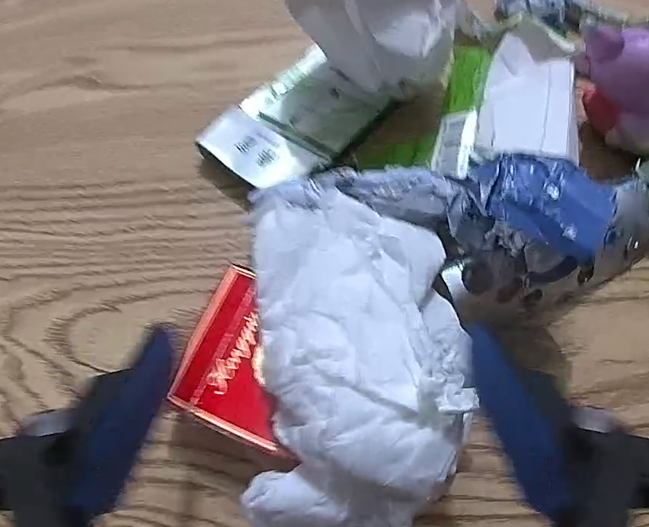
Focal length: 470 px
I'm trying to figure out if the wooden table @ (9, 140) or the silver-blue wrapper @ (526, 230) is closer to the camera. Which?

silver-blue wrapper

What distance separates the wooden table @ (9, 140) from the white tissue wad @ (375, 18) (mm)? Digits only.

224

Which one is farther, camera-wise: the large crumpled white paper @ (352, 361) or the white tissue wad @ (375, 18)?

white tissue wad

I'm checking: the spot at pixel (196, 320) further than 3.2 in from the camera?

Yes

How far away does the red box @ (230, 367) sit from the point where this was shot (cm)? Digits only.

14.1

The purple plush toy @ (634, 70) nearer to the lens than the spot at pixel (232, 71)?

Yes

